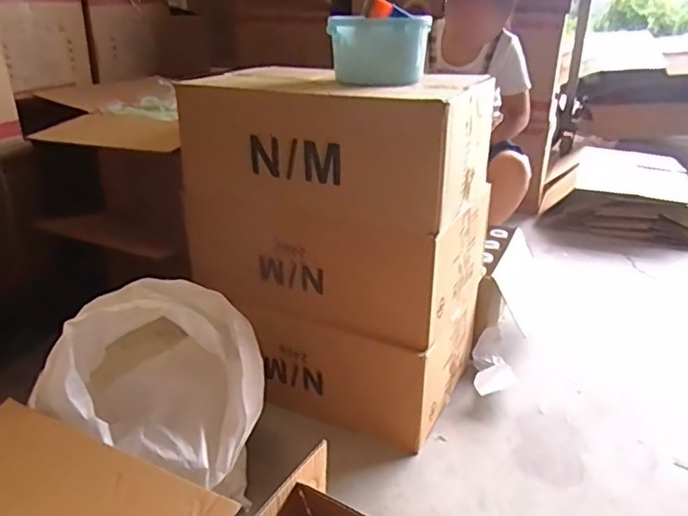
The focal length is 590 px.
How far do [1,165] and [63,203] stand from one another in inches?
7.36

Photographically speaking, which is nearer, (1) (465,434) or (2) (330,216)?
(2) (330,216)

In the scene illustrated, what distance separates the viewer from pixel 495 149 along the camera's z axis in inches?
82.02

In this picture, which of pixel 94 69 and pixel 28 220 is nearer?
pixel 28 220

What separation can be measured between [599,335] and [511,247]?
0.360 m

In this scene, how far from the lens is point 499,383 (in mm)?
1469

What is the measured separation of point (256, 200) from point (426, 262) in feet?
1.268

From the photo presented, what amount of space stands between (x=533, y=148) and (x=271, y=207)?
1.564 m

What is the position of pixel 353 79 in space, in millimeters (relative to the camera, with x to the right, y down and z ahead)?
(19, -381, 1258)

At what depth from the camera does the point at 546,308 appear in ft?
5.541

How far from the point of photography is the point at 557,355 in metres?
1.602

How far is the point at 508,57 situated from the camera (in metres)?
2.005

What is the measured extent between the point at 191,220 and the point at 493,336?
88.8 centimetres

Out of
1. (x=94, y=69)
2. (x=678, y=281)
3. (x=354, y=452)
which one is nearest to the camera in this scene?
(x=354, y=452)

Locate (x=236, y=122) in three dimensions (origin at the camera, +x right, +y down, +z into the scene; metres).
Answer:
(-0.215, -0.270, 1.176)

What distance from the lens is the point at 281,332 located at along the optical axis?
53.65 inches

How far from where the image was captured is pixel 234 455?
1.040 metres

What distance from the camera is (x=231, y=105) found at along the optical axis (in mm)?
1161

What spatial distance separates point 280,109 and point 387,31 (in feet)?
0.910

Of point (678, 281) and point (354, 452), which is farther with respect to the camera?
point (678, 281)

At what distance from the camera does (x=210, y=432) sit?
1060mm

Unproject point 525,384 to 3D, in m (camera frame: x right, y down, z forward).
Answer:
(0.477, 0.333, 1.547)

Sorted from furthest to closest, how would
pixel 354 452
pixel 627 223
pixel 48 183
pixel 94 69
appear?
pixel 627 223 > pixel 94 69 > pixel 48 183 > pixel 354 452
